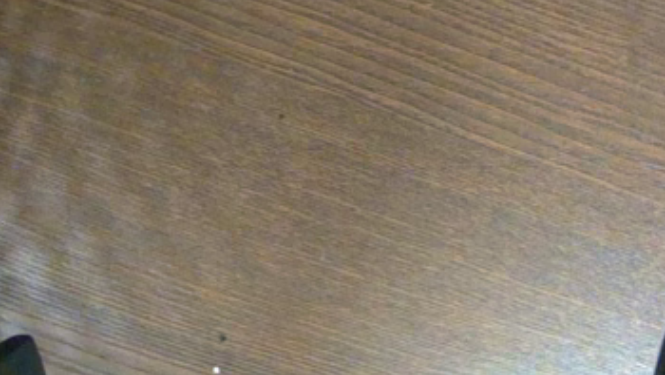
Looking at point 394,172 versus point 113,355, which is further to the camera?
point 113,355

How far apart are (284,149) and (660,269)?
0.576ft

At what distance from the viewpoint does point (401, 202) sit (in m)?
0.275

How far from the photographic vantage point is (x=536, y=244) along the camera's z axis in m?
0.273

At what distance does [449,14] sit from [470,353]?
0.152 meters

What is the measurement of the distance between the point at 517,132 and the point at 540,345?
0.322ft

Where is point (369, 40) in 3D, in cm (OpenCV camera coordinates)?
(1.6, -6.3, 26.3)

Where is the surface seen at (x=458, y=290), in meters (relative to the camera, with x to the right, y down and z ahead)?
(0.057, 0.046, 0.280)

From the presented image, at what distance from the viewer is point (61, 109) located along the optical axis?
0.920 ft

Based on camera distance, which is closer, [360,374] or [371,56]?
[371,56]

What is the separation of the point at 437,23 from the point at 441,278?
113 mm

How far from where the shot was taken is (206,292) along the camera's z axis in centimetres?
29.1

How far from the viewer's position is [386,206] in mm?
276

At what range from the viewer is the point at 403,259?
28.0cm

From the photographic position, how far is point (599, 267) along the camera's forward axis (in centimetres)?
27.3

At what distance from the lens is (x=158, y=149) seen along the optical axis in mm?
280

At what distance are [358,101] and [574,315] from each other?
0.448 ft

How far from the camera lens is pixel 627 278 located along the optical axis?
10.74 inches

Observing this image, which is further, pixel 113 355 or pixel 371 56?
pixel 113 355

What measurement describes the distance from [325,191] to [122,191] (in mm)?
93

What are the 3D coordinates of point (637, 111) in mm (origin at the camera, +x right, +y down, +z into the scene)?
(132, -33, 259)
